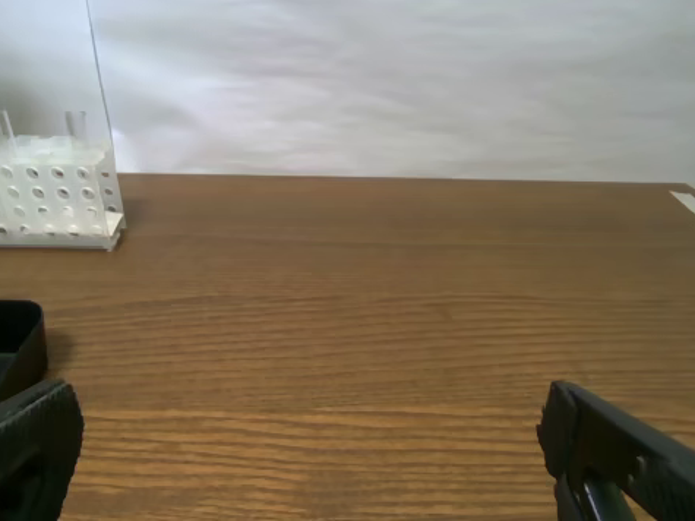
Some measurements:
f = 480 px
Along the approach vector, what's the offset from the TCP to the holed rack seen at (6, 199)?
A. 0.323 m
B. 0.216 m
A. 0.323 m
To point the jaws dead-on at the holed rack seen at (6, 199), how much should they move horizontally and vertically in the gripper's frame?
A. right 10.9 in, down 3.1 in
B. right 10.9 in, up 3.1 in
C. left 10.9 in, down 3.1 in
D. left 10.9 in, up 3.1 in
C. left 10.9 in, down 3.1 in
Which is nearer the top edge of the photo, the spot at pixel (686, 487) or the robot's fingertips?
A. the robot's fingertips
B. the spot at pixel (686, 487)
A. the robot's fingertips
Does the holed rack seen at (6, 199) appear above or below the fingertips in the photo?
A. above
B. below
A. above
